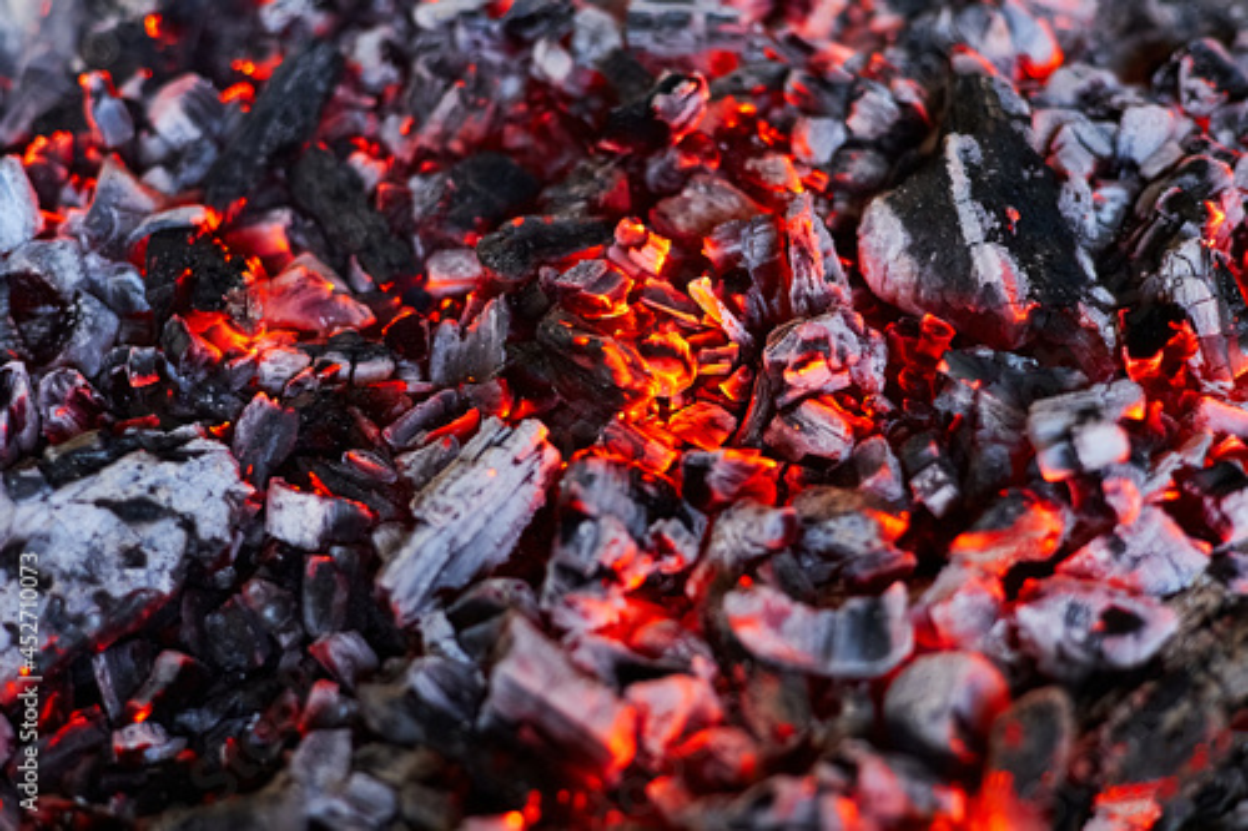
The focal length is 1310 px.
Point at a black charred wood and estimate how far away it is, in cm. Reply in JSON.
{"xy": [275, 123], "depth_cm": 39.9}
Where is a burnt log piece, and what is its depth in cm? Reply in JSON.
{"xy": [987, 235], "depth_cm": 34.5}
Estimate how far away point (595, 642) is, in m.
0.294
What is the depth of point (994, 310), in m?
0.340
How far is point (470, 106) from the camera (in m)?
0.407
